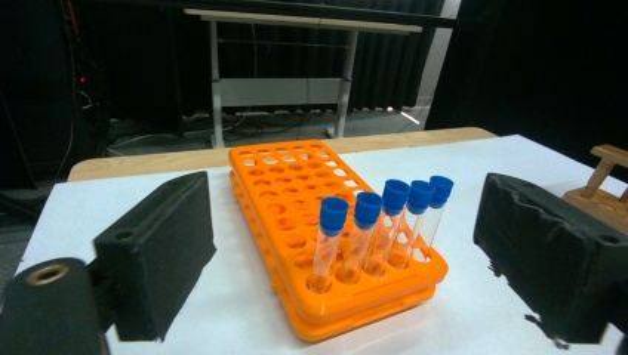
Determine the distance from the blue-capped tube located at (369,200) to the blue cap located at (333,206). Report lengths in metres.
0.024 metres
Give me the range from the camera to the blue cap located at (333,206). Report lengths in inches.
7.5 inches
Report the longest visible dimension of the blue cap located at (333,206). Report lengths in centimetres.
2.4 centimetres
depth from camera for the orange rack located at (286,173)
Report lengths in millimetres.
344 millimetres
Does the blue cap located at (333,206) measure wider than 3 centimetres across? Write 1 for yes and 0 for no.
0
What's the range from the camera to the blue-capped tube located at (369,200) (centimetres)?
19.8 centimetres
